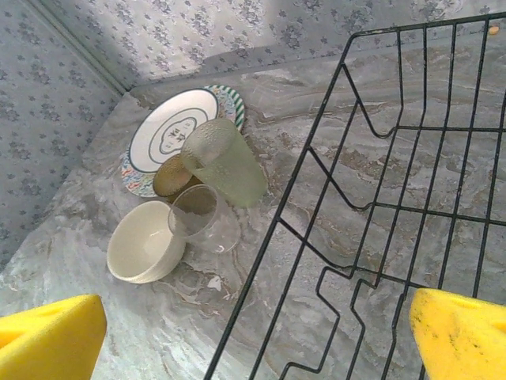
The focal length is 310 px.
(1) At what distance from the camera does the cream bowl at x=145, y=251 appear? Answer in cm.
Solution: 46.0 cm
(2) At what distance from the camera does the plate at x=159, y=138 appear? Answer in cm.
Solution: 60.0 cm
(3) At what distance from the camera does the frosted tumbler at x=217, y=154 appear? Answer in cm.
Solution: 35.7 cm
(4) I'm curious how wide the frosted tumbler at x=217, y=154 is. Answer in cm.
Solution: 6.8 cm
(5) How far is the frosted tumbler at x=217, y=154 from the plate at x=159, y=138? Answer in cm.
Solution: 28.8 cm
